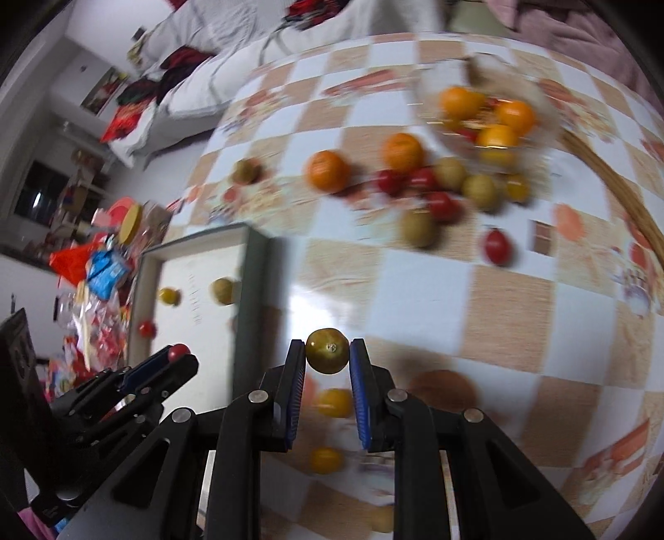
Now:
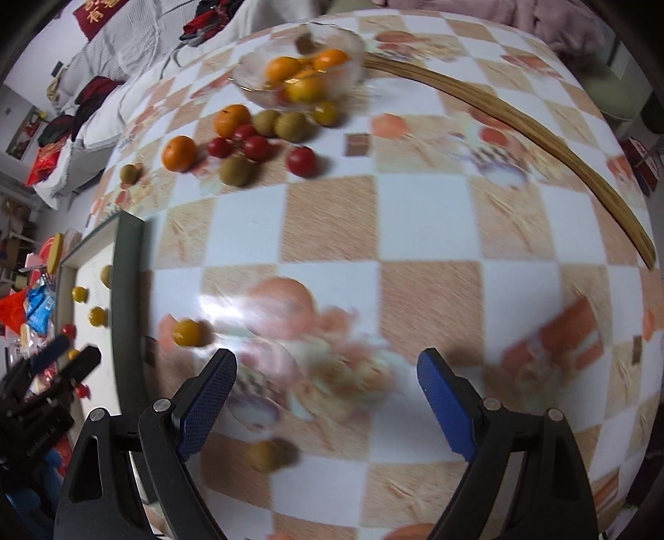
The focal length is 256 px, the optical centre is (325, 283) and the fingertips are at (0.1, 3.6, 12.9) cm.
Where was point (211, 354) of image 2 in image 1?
[357, 425]
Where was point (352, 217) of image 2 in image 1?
[528, 325]
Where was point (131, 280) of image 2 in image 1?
[254, 310]
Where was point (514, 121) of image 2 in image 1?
[652, 238]
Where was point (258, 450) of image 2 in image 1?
[383, 513]
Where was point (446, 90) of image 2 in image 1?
[608, 185]
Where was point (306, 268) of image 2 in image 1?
[481, 369]
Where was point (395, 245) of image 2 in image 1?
[556, 362]
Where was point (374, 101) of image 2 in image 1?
[554, 181]
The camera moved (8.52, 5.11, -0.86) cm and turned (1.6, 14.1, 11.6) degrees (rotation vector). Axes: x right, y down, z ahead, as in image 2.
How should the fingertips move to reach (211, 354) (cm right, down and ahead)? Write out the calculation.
Same point in image 1: (357, 425)
Lens distortion: too large to triangulate
Depth by eye ≈ 17.0 cm
Right of the camera ≈ -8.4 cm
Down from the camera ≈ 5.2 cm
Offset = (right, down, depth) - fingertips = (-8.4, 5.2, 17.0) - (0.1, 3.6, 12.9) = (-8.5, 1.6, 4.1) cm
If I closed now, would that point be between the fingertips? no
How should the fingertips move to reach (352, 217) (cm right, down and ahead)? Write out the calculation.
Same point in image 1: (528, 325)
Lens distortion: too large to triangulate
Depth by eye ≈ 16.4 cm
Right of the camera ≈ 1.7 cm
Down from the camera ≈ -4.4 cm
Offset = (right, down, depth) - fingertips = (1.7, -4.4, 16.4) - (0.1, 3.6, 12.9) = (1.6, -8.0, 3.5) cm
If I closed now, would that point be between the fingertips? no
